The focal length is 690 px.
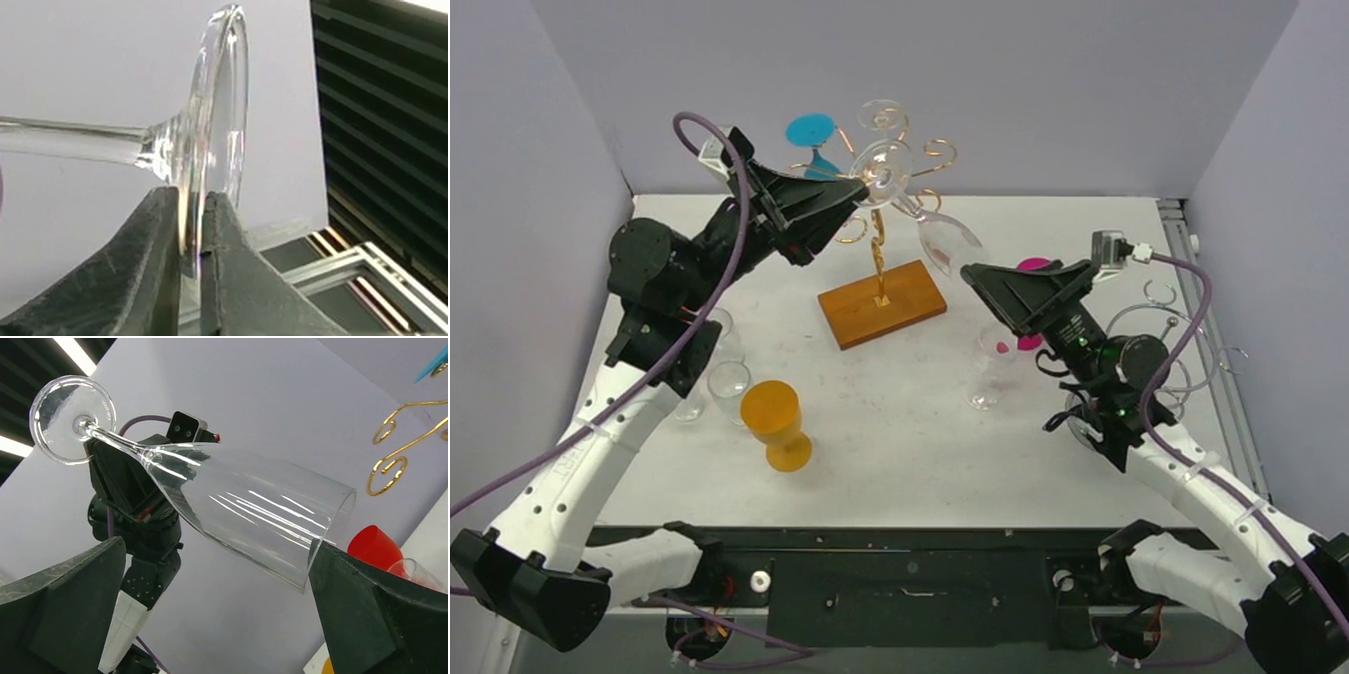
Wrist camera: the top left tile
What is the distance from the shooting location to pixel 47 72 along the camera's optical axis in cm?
82.3

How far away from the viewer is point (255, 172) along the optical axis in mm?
1003

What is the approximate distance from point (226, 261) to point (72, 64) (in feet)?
2.516

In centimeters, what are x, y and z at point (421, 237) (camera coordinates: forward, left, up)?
(313.4, -88.4, -30.7)

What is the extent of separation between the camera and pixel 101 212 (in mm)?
934

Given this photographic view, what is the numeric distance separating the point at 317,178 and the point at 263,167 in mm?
98

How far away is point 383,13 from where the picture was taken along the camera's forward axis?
113.41 inches

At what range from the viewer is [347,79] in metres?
3.280

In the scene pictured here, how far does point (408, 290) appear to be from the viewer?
89.7 cm

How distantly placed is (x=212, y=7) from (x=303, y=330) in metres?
0.829

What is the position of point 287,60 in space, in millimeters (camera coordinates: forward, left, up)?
(949, -87, 150)

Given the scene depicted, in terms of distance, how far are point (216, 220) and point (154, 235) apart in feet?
0.047

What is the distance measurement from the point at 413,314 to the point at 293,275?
0.167 m

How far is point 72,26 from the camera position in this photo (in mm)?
814

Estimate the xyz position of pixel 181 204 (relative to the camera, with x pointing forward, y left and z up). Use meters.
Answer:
(0.132, 0.008, -0.007)

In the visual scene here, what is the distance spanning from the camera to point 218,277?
95 mm

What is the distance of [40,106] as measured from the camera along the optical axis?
0.836 m
